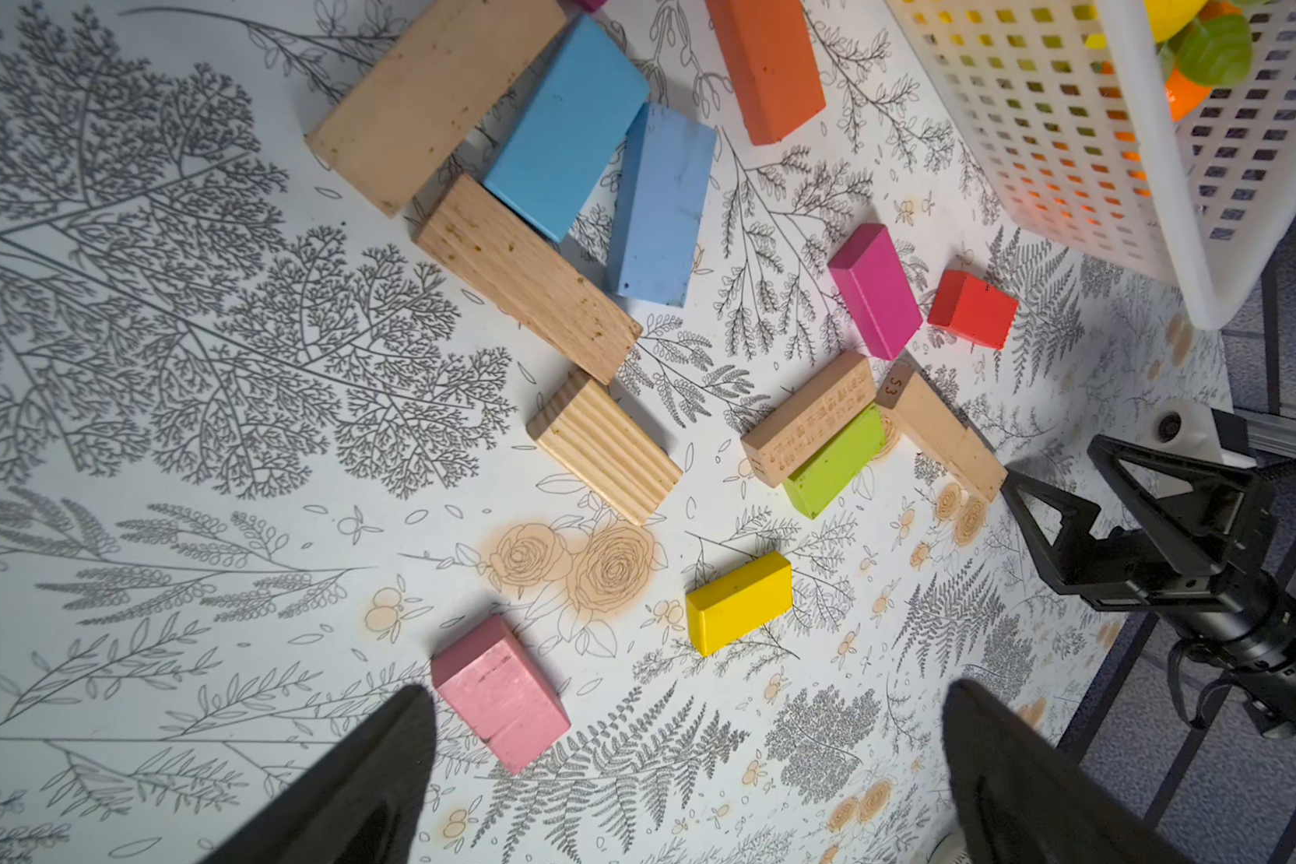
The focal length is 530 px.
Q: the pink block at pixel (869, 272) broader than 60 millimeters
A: No
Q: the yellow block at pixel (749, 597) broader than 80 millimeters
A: No
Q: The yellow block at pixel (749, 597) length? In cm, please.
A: 6.0 centimeters
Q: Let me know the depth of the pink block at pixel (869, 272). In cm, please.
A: 24.3 centimeters
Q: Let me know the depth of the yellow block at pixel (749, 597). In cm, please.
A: 26.3 centimeters
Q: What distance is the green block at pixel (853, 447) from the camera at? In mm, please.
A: 272 millimeters
